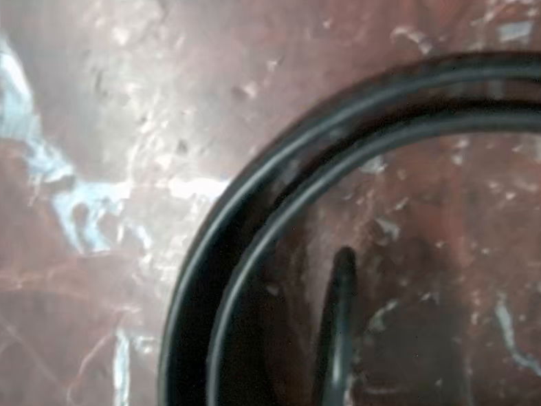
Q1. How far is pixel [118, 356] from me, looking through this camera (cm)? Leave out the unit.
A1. 14.1

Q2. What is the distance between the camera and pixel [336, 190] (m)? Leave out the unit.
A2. 0.117

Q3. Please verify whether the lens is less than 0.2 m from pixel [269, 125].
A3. yes

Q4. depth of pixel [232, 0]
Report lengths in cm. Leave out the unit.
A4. 11.1

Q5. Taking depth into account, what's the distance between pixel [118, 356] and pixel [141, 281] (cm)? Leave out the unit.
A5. 2.3

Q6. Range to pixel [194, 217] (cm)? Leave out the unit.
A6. 12.6

